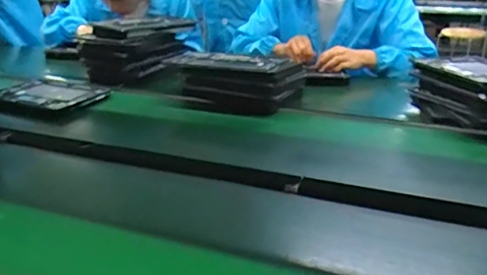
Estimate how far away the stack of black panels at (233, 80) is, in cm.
109.6
